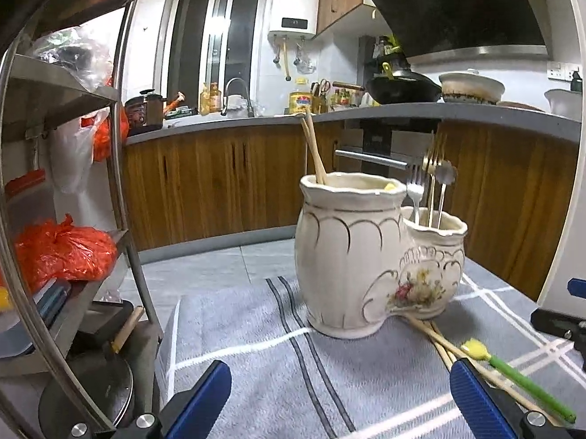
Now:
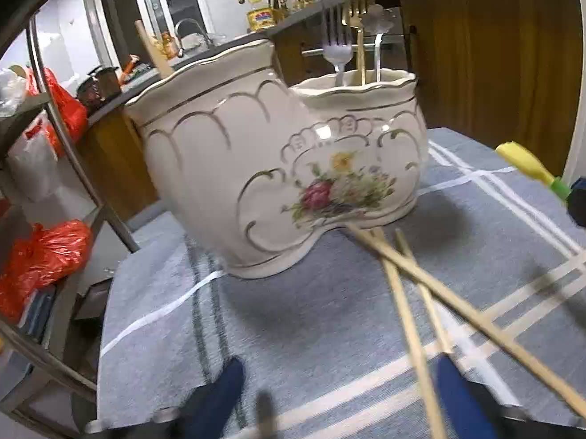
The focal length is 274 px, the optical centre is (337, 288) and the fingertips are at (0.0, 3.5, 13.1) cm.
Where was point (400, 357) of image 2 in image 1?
[447, 392]
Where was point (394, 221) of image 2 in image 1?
[432, 317]
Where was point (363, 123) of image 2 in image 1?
[439, 253]
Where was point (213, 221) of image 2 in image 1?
[351, 293]
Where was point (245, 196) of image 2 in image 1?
[376, 282]
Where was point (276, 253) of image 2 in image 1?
[367, 323]
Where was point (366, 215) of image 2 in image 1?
[419, 310]
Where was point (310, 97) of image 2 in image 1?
[414, 229]
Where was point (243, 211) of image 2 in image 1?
[370, 292]
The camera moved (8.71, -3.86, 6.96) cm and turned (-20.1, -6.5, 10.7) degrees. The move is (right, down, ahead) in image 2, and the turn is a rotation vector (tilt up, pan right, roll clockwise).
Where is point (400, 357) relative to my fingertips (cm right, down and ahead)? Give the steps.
Match in image 1: (447, 392)
Lens distortion: too large to triangulate
Estimated depth ~ 12.6 cm
Right of the camera ~ 3.0 cm
Down from the camera ~ 3.3 cm
Offset = (right, down, depth) - fingertips = (3.0, 3.3, 12.6) - (0.0, 3.5, 13.1) = (3.0, -0.2, -0.5) cm
Would closing now pinch that exact spot? maybe
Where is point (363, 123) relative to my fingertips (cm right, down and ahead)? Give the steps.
Match in image 1: (439, 253)
Lens distortion: noticeable, but triangulation still works here
With the camera's turn undone = (439, 253) rotated by (20.1, 6.5, -10.7) degrees = (473, 115)
Disparity in x = 473 - 363 = 110 px
Pixels from centre = 473 - 337 = 136 px
Depth = (focal length * move right - pixels from centre * move ahead) / disparity = (274 * 8.71 - 136 * 6.96) / 110 = (2386.54 - 946.56) / 110 = 1439.98 / 110 = 13.1 cm
Right of the camera ~ 1.4 cm
Down from the camera ~ -9.1 cm
Offset = (right, down, depth) - fingertips = (1.4, -9.1, 13.1) - (0.0, 3.5, 13.1) = (1.4, -12.6, 0.0) cm
Would closing now pinch that exact spot? no
